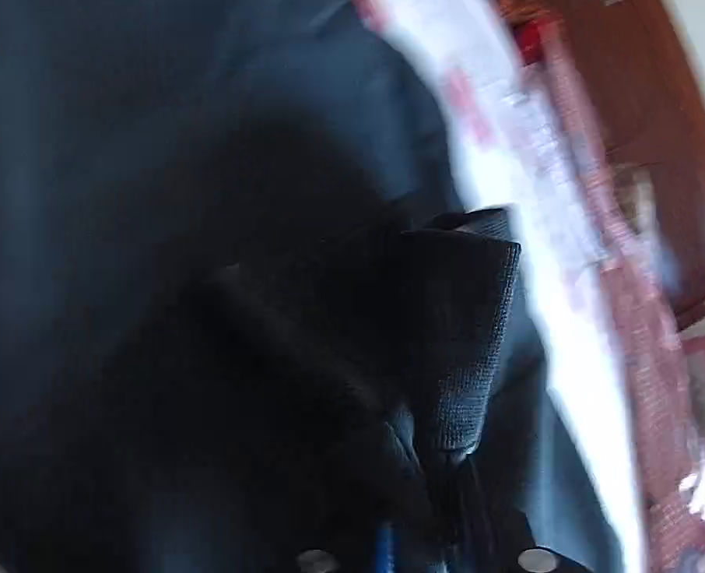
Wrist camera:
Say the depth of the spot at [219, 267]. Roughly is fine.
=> 13 cm.
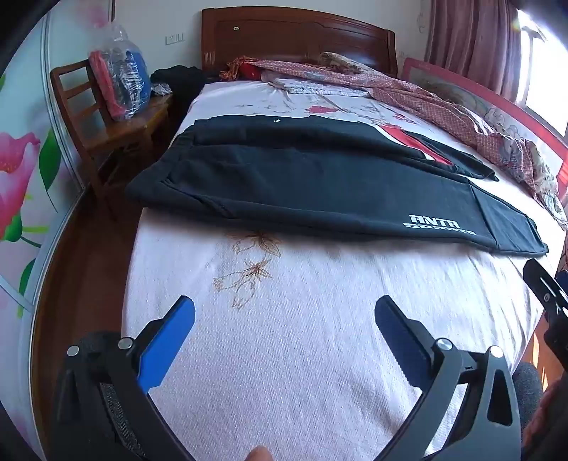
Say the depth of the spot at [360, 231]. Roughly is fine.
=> 21 cm.
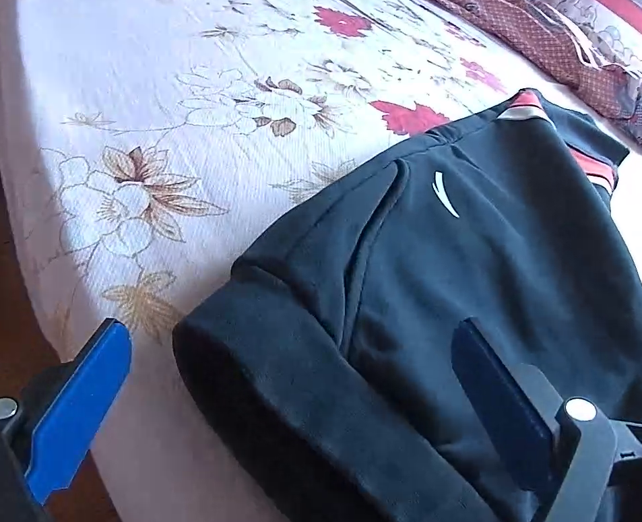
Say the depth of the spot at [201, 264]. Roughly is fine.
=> 17 cm.
